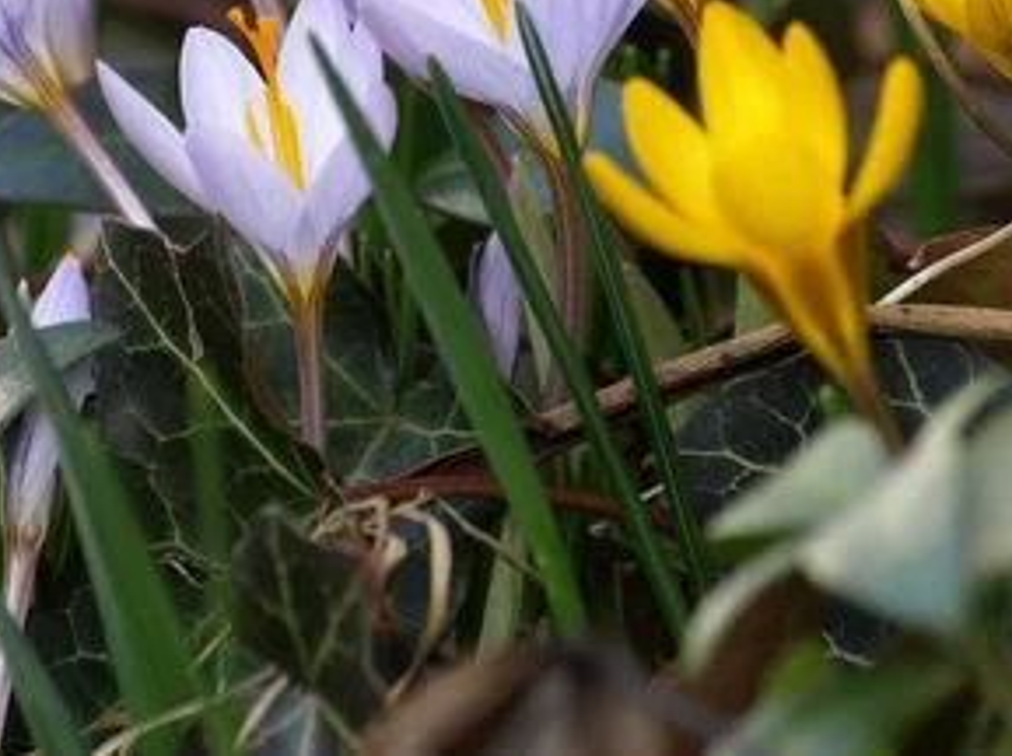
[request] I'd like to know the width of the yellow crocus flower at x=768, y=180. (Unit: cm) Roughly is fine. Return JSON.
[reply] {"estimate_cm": 4}
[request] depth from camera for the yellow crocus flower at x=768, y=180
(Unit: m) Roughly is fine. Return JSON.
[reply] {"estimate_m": 0.39}
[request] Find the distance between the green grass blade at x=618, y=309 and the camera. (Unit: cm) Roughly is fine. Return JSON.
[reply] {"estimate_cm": 43}
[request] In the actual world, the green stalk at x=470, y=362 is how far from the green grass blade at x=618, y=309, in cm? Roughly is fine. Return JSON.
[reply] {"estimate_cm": 3}
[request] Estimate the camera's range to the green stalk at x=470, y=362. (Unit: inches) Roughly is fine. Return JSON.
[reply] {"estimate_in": 16}
